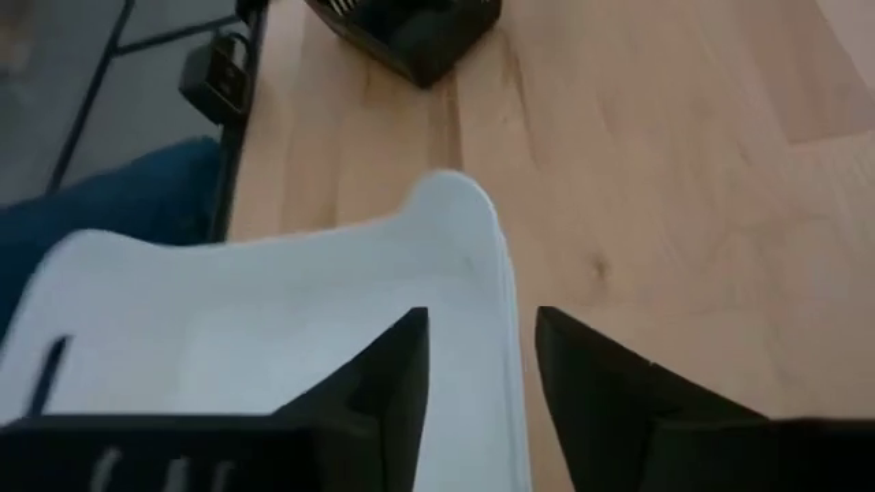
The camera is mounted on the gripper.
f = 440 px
Q1. Would the left arm have the shorter reach to the white basket @ 211,327, if arms stood at the photo's left and right edges?
A1. Yes

Q2. Which way should the camera pan to push the white basket @ 211,327 further from the centre of the view, left or right?
A2. Right

